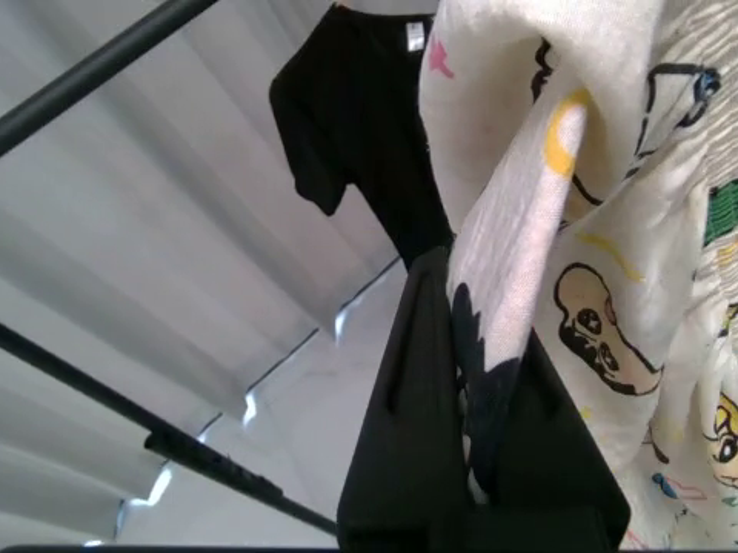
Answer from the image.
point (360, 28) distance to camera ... 62.7 cm.
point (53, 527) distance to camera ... 147.4 cm.
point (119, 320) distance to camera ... 136.0 cm.
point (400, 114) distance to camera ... 69.5 cm.
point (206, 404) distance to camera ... 159.3 cm.
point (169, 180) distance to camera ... 126.1 cm.
